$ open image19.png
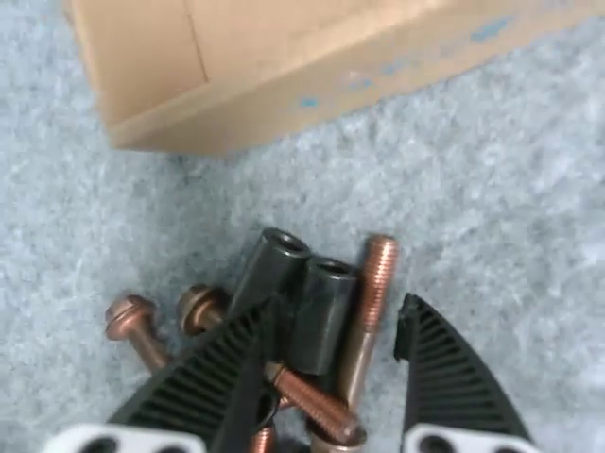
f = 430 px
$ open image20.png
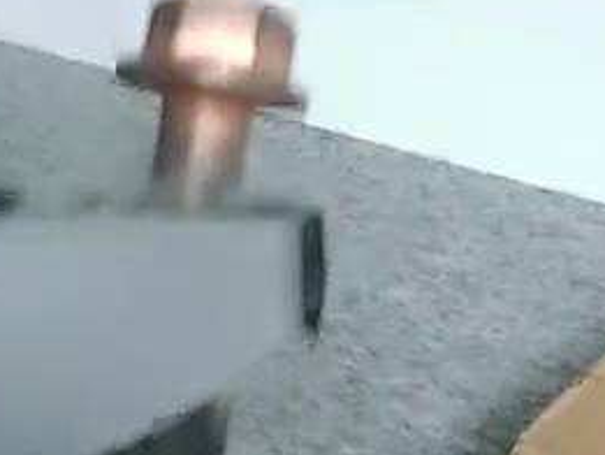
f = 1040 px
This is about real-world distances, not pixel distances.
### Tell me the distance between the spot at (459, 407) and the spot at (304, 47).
23.6 cm

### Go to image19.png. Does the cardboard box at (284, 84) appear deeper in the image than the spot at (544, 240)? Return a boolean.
false

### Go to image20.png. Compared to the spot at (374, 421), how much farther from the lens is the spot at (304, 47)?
18.4 cm

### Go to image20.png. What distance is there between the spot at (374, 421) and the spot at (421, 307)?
7.5 cm

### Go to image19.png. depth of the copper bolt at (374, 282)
13.3 cm

